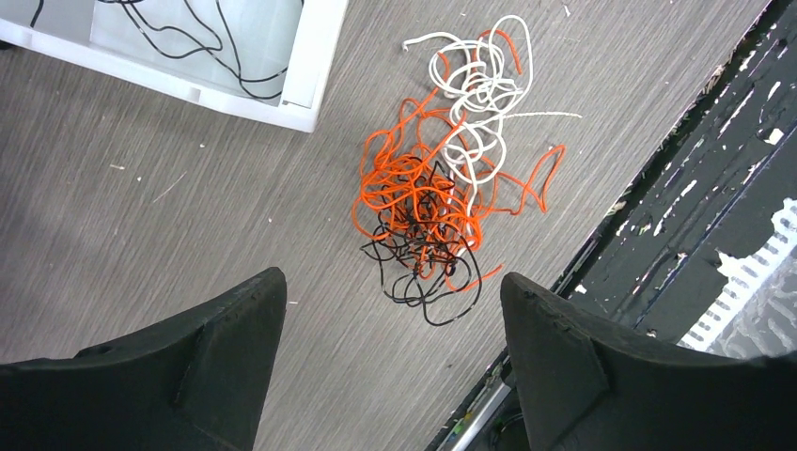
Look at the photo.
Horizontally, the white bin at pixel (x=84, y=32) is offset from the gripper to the left.
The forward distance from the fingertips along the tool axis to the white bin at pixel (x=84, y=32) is 19.6 centimetres.
